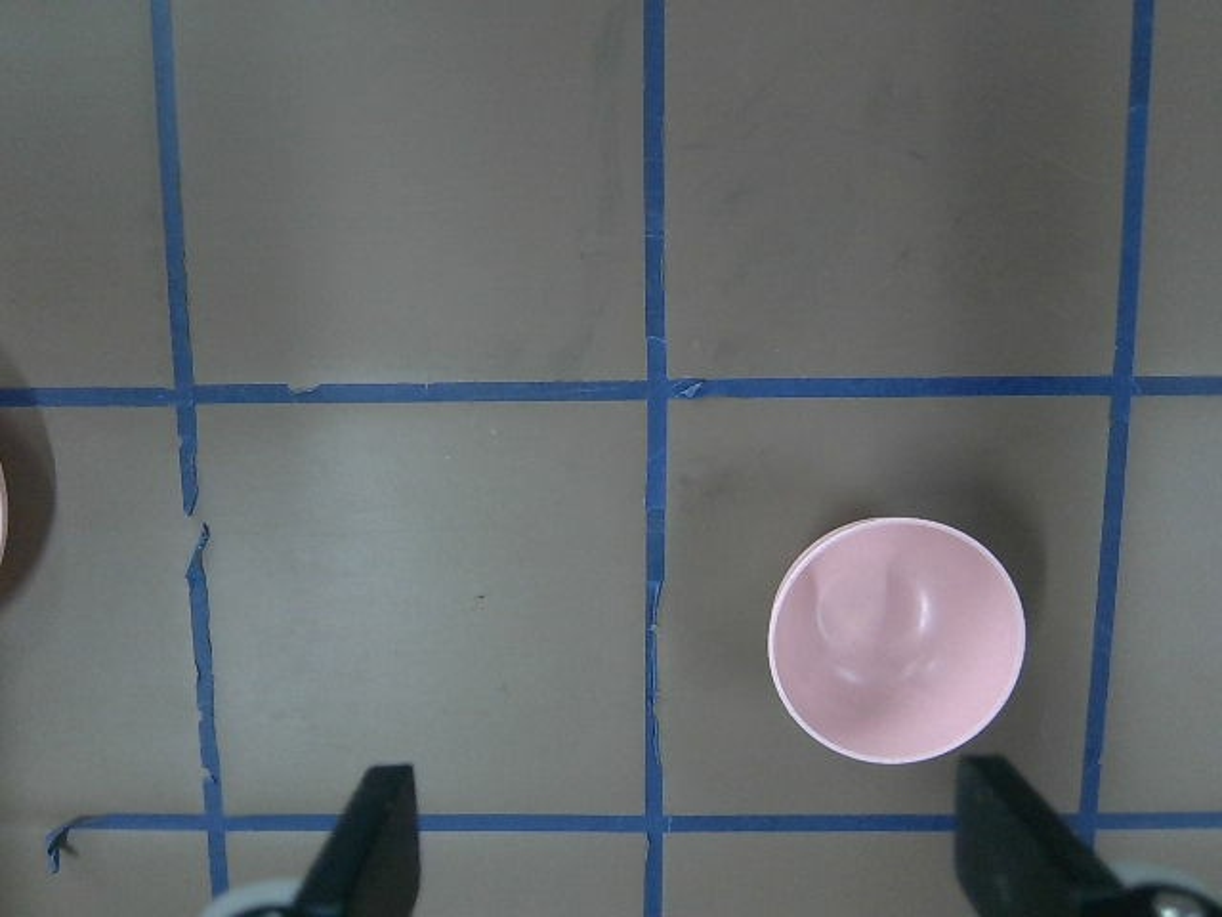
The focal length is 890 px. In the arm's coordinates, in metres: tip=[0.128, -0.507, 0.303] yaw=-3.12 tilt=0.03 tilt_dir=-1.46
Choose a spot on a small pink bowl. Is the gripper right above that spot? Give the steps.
Small pink bowl: pixel (898, 631)
Going straight down, the gripper lands at: (645, 528)
Gap right in the image ≈ 0.132 m
Gap up in the image ≈ -0.059 m
Image right, in the arm's axes = (cos(yaw), sin(yaw)) = (cos(-3.12), sin(-3.12)) = (-1.000, -0.022)
Image up, in the arm's axes = (-sin(yaw), cos(yaw)) = (0.022, -1.000)
Move = gap right × image right + gap up × image up = 0.132 × (-1.000, -0.022) + (-0.059) × (0.022, -1.000) = (-0.133, 0.056) m
Goal = tip + move = (0.128, -0.507) + (-0.133, 0.056) = (-0.005, -0.451) m
Distance to move = √((-0.133)² + 0.056²) = 0.144 m
Lined up (within 0.02 m)? 0.144 ≥ 0.02, so no
